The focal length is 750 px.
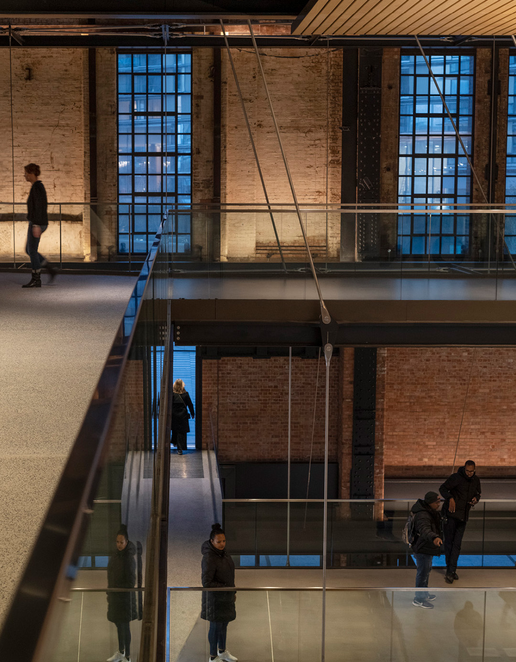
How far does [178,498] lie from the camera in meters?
12.4

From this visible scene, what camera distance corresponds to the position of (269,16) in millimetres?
7371

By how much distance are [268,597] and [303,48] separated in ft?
37.6

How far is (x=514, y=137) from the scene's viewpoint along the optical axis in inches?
615

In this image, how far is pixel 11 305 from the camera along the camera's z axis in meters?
7.78

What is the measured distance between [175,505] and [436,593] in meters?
6.35

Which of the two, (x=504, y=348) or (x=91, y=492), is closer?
(x=91, y=492)

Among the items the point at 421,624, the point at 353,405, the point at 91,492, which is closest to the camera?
the point at 91,492

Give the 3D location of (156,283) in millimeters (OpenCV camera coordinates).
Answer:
(-717, -336, 5332)

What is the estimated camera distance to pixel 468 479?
9.20 m

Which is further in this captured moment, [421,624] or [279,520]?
[279,520]

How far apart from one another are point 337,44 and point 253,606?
9.81m

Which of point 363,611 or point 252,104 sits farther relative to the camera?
point 252,104

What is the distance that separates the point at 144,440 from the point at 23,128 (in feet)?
44.2

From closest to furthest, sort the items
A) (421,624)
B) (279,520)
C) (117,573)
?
(117,573) < (421,624) < (279,520)

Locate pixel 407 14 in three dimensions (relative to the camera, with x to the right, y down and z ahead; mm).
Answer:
(1554, -3292, 7824)

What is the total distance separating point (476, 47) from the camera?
48.1 feet

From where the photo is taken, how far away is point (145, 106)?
49.7 feet

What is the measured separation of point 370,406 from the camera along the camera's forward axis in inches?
577

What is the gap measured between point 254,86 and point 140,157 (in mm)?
2684

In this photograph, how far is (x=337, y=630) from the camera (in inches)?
269

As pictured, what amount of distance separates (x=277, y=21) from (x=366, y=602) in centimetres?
590

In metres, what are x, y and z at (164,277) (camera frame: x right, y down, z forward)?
(-0.91, -0.51, 7.29)
